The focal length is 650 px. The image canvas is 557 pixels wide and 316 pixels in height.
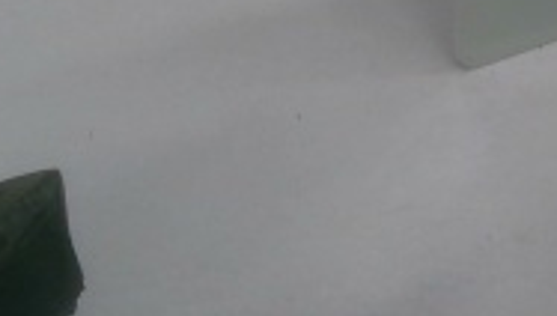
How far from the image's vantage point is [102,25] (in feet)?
0.691

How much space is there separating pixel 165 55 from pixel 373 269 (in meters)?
0.095

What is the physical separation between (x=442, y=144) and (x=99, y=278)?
99 millimetres

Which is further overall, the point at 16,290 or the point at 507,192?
the point at 507,192

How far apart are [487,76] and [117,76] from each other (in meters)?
0.115

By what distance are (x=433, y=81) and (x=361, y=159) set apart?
1.62 inches

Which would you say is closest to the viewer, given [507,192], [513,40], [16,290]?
[16,290]

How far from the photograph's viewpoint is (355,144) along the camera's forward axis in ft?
0.597

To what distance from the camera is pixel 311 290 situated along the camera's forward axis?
152mm

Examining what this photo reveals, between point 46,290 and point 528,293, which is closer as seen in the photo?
point 46,290

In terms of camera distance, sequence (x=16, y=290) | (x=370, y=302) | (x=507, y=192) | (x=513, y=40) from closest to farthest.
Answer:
(x=16, y=290)
(x=370, y=302)
(x=507, y=192)
(x=513, y=40)

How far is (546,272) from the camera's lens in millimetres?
158

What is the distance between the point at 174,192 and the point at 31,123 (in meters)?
0.047

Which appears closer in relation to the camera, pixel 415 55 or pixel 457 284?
pixel 457 284

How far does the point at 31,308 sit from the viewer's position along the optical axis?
3.21 inches

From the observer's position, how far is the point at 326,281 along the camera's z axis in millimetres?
153

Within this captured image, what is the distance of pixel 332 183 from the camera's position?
173 millimetres

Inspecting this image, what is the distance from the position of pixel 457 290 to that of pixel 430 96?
6.6cm

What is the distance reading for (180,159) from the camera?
0.575 ft

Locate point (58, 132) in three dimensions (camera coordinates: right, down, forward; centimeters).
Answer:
(-6.0, -0.7, 17.9)

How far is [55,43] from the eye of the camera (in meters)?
0.203

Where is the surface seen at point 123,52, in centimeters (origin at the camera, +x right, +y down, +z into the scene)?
(-4.8, -3.3, 20.2)

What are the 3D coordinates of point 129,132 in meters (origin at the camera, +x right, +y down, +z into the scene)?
(-0.041, -0.007, 0.181)
